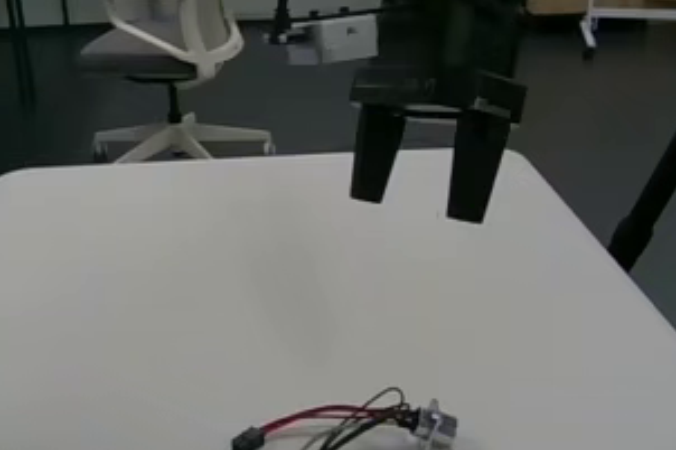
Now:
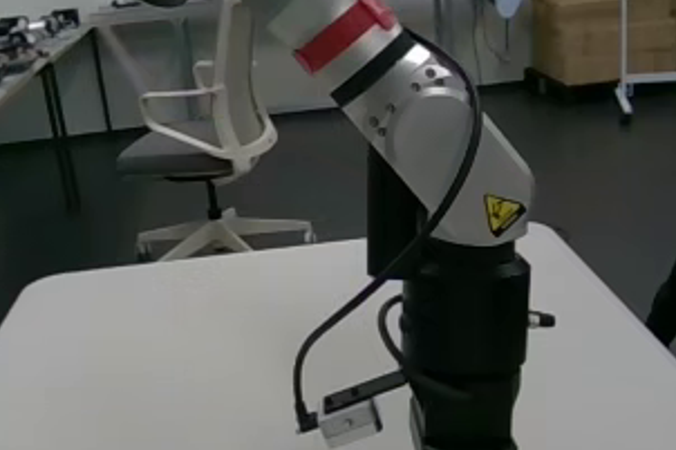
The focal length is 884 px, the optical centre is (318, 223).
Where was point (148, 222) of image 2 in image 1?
[106, 122]
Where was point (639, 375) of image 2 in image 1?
[606, 303]
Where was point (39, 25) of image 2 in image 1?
out of view
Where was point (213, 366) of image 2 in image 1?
[190, 270]
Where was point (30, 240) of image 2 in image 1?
out of view
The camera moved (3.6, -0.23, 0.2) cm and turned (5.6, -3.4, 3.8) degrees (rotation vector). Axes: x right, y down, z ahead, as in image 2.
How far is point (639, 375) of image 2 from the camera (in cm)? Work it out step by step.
Match in image 1: (606, 303)
Lens distortion: small
Corrected for the turn = (606, 303) rotated by (-5.6, 3.4, -3.8) degrees = (677, 372)
Parallax in x = 677 − 639 = 38 px
Pixels from centre = 677 − 318 = 359 px
Depth = (focal length × move right − pixels from centre × move ahead) ÷ parallax = (884 × 3.6 − 359 × 0.2) ÷ 38 = (3182.4 − 71.8) ÷ 38 = 3110.6 ÷ 38 = 81.9 cm
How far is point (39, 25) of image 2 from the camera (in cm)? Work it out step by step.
Match in image 1: out of view, so can't triangulate
Depth ≈ 423.1 cm
